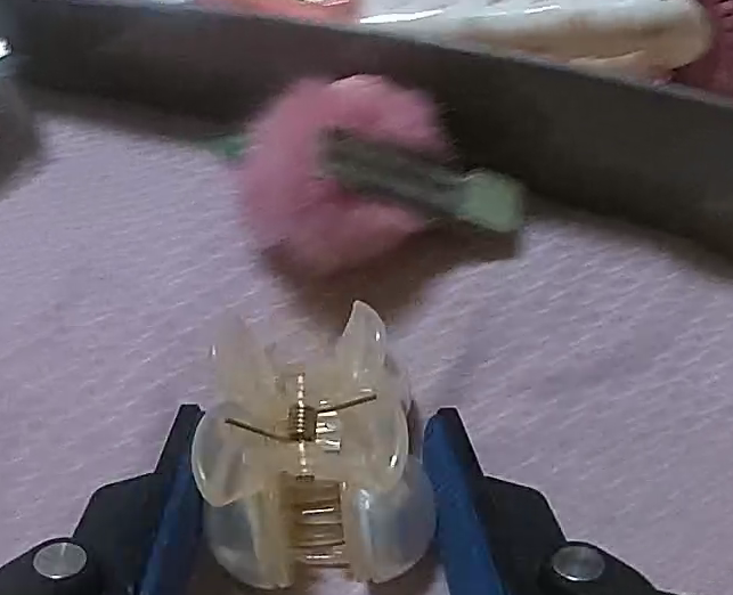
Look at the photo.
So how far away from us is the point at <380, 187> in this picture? About 12.3 centimetres
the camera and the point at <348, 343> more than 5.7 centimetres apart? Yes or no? Yes
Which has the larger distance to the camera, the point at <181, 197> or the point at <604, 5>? The point at <181, 197>
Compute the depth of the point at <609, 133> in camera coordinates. About 12.5 centimetres
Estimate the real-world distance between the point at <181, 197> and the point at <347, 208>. About 4.9 centimetres
